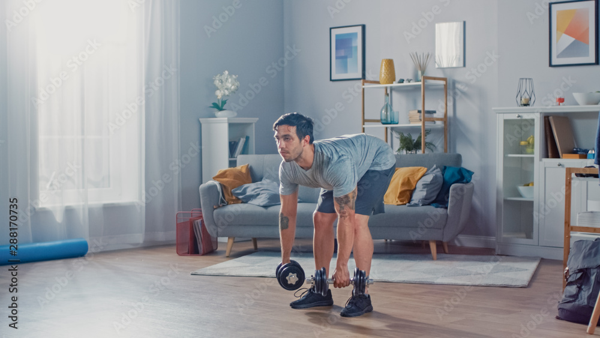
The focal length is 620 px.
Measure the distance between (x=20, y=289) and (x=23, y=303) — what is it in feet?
1.28

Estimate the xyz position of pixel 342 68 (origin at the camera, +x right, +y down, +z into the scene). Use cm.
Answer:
(43, -101, 630)

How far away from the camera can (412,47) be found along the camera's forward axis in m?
5.80

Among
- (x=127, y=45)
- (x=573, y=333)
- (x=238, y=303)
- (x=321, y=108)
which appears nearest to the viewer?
(x=573, y=333)

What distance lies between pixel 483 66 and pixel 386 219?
174 cm

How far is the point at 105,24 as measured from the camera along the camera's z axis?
524 cm

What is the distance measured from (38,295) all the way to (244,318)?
1334mm

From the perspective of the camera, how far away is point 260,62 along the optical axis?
6.55m

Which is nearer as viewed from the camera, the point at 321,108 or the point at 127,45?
the point at 127,45

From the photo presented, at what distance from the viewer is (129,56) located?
541cm

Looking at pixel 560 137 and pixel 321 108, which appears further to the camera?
pixel 321 108

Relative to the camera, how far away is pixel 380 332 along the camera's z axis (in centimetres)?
281

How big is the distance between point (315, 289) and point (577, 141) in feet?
9.50

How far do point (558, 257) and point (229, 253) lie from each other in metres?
2.52

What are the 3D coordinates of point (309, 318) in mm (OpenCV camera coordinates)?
(46, 732, 3059)

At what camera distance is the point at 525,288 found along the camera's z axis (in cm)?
372

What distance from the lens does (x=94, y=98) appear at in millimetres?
5164

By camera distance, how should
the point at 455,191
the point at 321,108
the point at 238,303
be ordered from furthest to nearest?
1. the point at 321,108
2. the point at 455,191
3. the point at 238,303

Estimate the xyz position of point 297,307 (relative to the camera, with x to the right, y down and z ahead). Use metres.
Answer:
(-0.01, 0.72, 3.25)

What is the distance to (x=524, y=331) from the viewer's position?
283 cm

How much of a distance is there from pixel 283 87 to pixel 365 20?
3.98ft

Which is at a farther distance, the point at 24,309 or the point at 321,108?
the point at 321,108

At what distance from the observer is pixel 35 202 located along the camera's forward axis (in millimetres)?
4785
